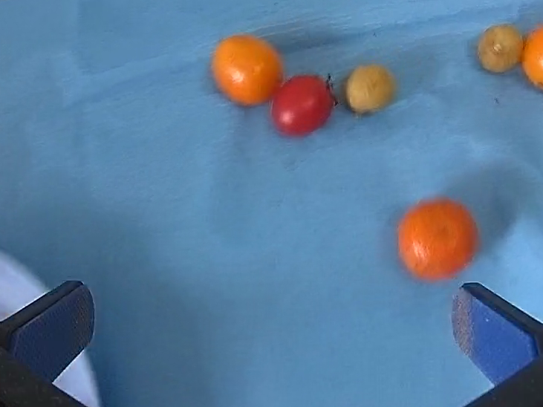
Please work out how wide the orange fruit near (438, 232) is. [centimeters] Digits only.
4
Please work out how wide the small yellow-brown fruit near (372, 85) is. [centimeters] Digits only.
3
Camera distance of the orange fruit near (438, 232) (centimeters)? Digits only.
24
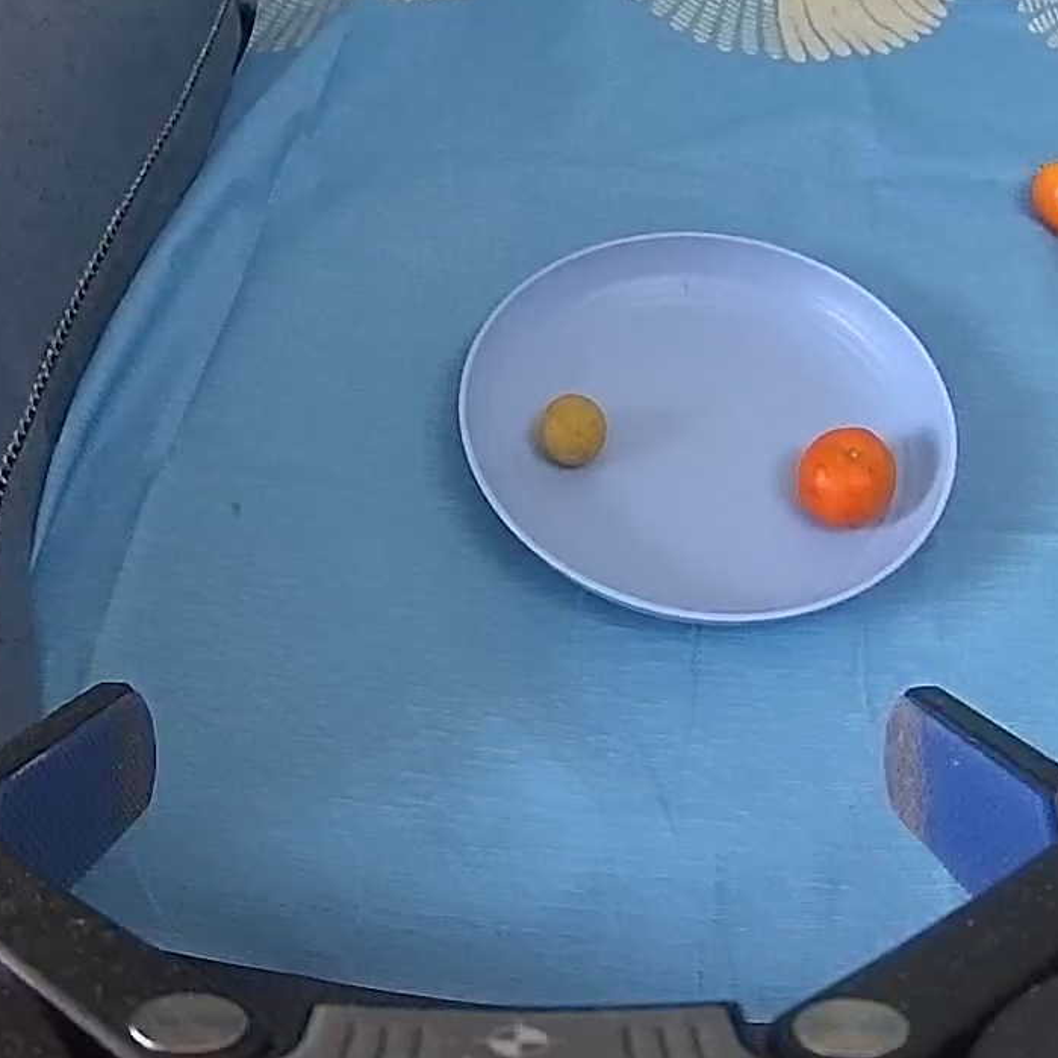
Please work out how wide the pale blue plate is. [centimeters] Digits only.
20
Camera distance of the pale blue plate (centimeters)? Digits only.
47
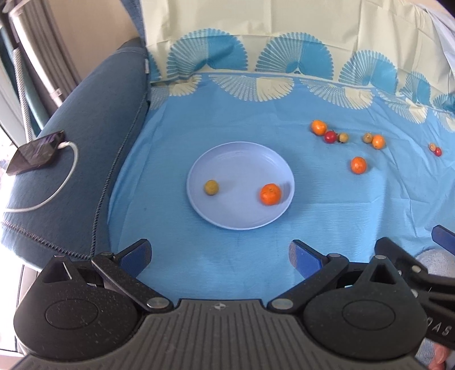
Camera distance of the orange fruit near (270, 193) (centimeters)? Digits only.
36
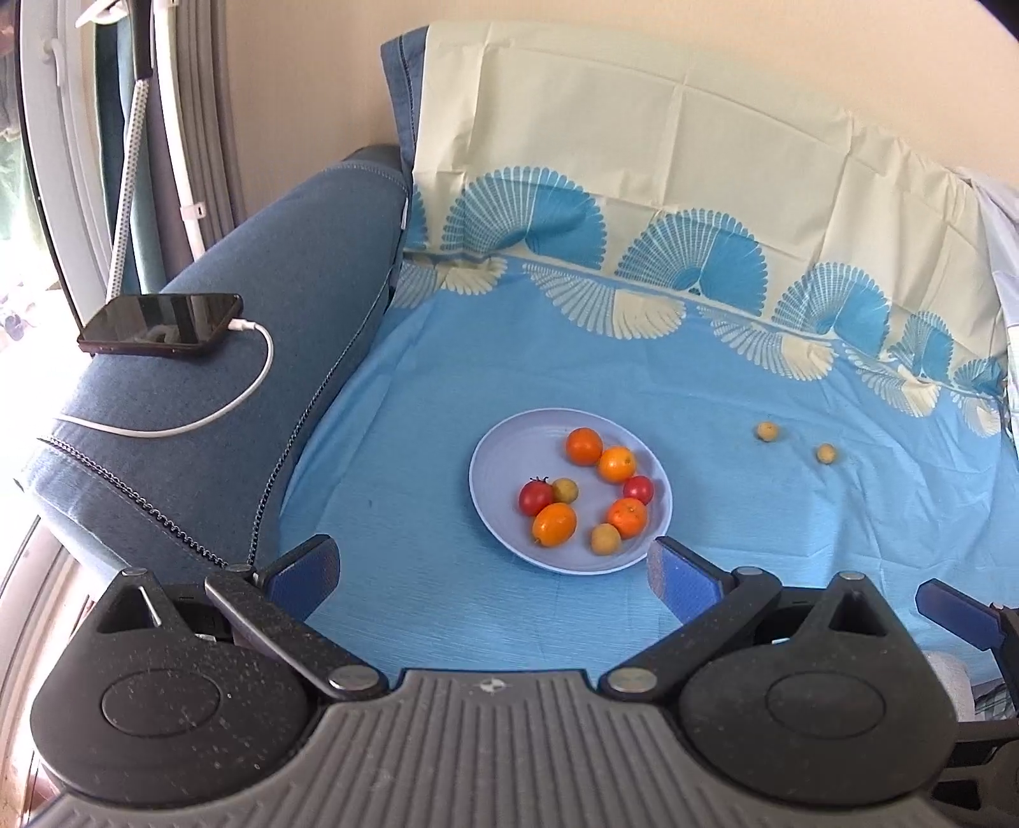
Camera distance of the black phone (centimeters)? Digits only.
31
